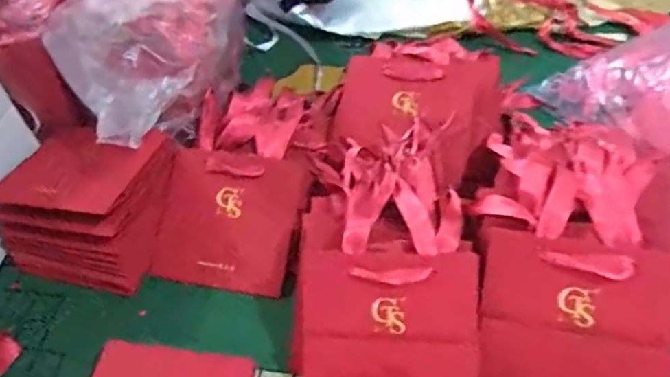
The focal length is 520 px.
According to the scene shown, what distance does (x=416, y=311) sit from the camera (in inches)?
16.83

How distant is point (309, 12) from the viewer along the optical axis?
0.711 m

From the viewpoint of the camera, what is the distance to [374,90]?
57.9 centimetres

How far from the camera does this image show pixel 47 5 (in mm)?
522

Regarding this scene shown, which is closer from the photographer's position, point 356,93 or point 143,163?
point 143,163

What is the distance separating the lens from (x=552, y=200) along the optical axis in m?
0.434

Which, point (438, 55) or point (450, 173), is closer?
point (450, 173)

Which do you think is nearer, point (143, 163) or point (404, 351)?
point (404, 351)

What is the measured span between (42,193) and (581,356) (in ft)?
1.583

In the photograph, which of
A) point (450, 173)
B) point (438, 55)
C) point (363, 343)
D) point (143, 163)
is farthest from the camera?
point (438, 55)

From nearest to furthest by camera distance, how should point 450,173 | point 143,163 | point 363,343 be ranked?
point 363,343 < point 143,163 < point 450,173

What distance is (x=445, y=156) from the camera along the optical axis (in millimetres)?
542

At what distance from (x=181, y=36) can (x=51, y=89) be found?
19.6 centimetres

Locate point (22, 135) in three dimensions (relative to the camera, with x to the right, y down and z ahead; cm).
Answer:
(-32.7, -5.6, 51.4)

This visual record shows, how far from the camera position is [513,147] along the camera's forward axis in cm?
53.6

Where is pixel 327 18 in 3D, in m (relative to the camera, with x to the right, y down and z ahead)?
(-0.013, -0.233, 0.730)

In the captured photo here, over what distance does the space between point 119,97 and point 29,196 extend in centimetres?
12.8

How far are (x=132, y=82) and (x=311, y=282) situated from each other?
0.233 m

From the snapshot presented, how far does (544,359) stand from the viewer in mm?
430

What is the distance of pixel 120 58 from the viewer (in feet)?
1.441

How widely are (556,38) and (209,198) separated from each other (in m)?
0.512

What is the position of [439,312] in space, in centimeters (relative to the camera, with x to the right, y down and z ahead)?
(8.4, 10.1, 42.8)

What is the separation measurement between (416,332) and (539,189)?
0.157 m
